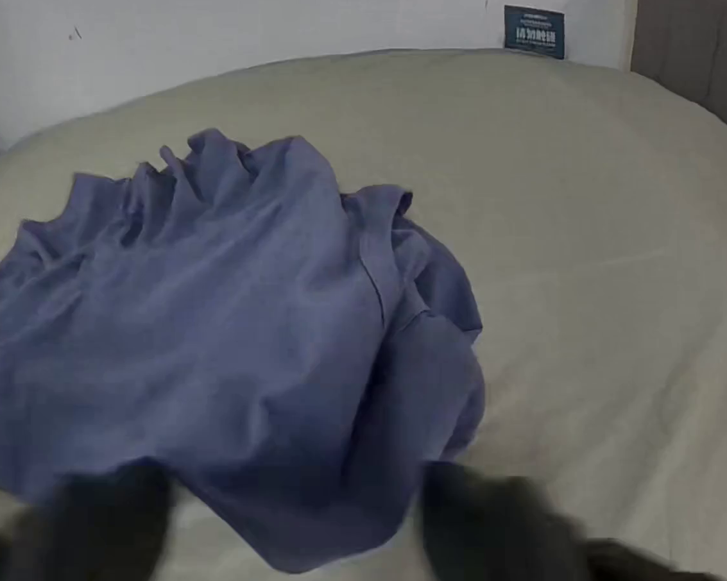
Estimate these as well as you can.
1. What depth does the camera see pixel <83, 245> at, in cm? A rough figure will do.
30
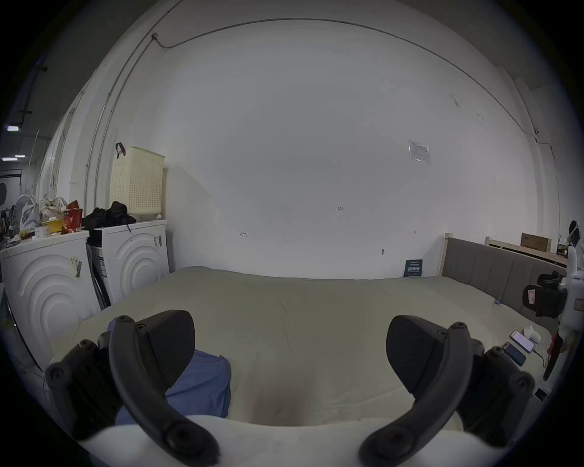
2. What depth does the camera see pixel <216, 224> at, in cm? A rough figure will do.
115
